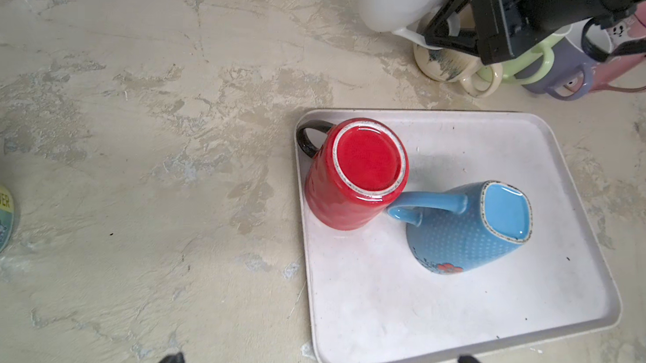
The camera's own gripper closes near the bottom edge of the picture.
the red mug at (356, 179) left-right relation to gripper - Right.
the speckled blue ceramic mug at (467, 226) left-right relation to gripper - Right.
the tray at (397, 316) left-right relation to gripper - Right.
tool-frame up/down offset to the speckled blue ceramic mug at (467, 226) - 6 cm down.
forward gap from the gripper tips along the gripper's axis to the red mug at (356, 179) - 16 cm.
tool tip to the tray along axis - 14 cm.
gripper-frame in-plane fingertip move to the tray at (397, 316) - 8 cm right and 17 cm down.
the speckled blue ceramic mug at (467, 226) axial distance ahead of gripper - 15 cm.
